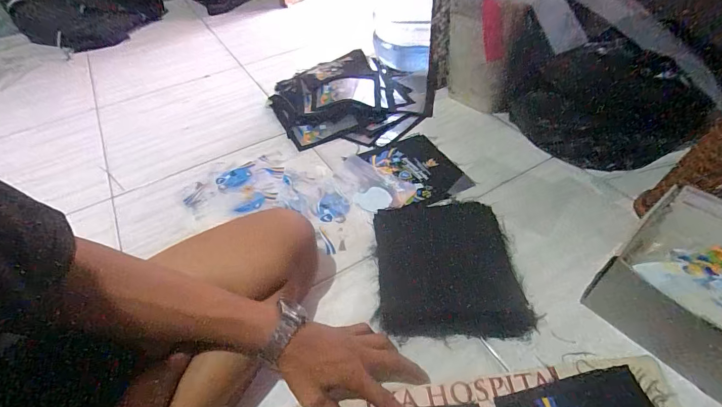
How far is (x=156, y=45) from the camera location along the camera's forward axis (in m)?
1.132

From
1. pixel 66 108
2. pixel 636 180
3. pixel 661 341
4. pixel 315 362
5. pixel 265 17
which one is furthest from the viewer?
pixel 265 17

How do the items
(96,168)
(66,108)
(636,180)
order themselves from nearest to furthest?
1. (636,180)
2. (96,168)
3. (66,108)

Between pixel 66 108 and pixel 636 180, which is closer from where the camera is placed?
pixel 636 180

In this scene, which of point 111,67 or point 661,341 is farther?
point 111,67

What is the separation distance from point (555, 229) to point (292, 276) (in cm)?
41.3

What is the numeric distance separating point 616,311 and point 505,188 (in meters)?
0.251

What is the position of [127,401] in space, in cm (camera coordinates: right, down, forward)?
(-22.6, 19.1, 34.3)

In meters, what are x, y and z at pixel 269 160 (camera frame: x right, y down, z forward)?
(-0.187, -0.088, 0.726)

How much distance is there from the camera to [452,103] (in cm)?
81.0

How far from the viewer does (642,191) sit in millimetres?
588

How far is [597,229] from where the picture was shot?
0.553 metres

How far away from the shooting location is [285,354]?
1.204 feet

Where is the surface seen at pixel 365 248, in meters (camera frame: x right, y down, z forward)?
(0.006, 0.071, 0.557)

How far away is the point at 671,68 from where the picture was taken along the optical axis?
1.804ft

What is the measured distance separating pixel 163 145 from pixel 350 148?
420 mm

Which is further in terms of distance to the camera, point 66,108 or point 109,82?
point 109,82

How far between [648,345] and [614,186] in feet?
0.920

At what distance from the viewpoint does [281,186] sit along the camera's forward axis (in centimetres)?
66.4

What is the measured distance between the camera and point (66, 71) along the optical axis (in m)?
1.064

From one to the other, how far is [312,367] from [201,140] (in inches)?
23.70

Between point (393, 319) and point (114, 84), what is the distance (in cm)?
106.5

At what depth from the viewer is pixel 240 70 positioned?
96.9 centimetres
